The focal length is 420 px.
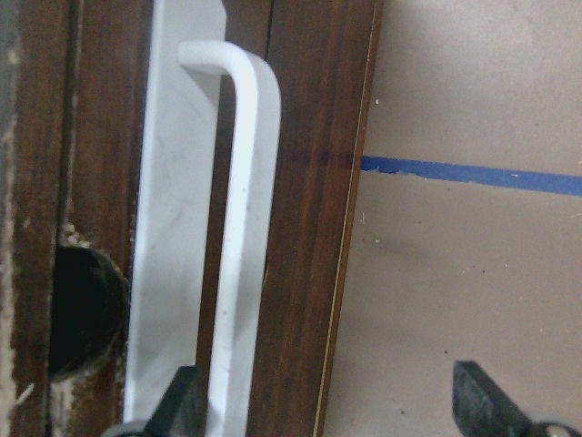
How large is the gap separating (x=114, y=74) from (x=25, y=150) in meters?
0.032

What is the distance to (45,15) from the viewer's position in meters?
0.099

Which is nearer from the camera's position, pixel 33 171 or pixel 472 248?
pixel 33 171

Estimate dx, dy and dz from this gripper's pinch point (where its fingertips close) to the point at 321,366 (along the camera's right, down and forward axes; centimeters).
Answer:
(0.7, 3.7, 11.3)

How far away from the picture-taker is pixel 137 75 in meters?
0.121

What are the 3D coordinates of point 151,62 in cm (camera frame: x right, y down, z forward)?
(-4.1, -4.6, 12.2)

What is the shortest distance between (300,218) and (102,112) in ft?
0.406

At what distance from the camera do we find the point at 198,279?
0.491 ft

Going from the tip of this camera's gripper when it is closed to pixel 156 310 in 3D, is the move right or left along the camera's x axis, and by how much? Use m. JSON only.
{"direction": "left", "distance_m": 0.056}

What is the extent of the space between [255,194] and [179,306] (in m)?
0.051

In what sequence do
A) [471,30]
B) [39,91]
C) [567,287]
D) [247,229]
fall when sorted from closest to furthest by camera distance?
[39,91] < [247,229] < [567,287] < [471,30]

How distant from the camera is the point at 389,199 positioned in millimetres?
265

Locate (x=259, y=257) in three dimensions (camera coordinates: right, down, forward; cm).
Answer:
(-1.0, 1.1, 12.9)

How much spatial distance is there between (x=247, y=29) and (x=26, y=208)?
0.105m

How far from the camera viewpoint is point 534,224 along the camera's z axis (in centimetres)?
22.4

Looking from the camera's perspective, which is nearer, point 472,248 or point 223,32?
point 223,32

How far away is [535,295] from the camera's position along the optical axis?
0.224 metres

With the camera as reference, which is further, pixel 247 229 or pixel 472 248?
pixel 472 248

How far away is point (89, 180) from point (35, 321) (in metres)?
0.039

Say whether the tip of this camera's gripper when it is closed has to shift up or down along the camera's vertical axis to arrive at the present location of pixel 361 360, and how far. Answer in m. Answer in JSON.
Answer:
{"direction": "down", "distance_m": 0.035}

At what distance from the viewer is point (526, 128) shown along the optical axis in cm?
22.4

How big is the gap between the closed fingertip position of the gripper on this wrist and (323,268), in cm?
9.8

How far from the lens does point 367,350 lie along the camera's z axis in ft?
0.903

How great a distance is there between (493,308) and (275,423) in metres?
0.137

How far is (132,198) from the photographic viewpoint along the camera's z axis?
0.127m

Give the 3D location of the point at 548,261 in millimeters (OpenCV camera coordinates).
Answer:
(134, 22, 221)

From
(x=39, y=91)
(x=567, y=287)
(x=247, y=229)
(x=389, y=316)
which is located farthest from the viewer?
(x=389, y=316)
